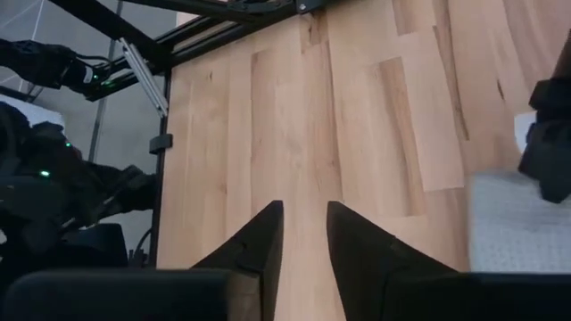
Operator: How much further from the camera does the spot at pixel [109, 27] appear to be than the spot at pixel [416, 20]? A rough figure will do.
Robot: about 116mm
Operator: Which of the spot at pixel [381, 308] or the spot at pixel [183, 62] is the shorter distance from the camera?
Robot: the spot at pixel [381, 308]
Operator: Please compute the straight-line distance between the spot at pixel [183, 62] and the spot at pixel [381, 308]. A rough figure will do.
Robot: about 628mm
Operator: How far does the spot at pixel [109, 27] sit from the spot at pixel [416, 20]? A rough figure will do.
Robot: about 492mm
Operator: If I'm looking through this camera, how far away is the spot at pixel [420, 240]? A rough figure will do.
Robot: about 319mm
